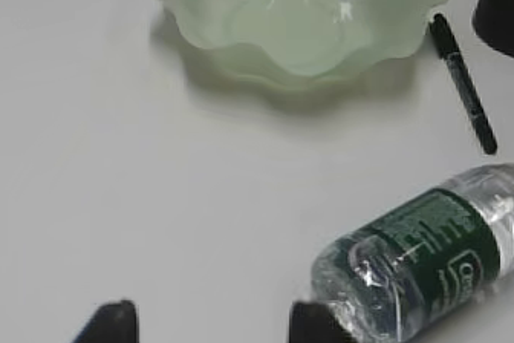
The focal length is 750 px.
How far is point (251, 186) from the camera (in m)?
0.47
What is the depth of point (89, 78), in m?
0.54
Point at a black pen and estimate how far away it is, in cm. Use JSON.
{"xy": [444, 40], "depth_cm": 56.6}
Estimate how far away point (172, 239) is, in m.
0.44
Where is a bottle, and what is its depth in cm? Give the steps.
Pixel: (389, 277)
Endpoints: (426, 191), (488, 282)
Span in pixels = sqrt((488 - 426)**2 + (282 - 191)**2) = 110 px
Real span ~ 5.5 cm
Depth = focal length * real span / span in pixels = 750 * 5.5 / 110 = 37.5 cm
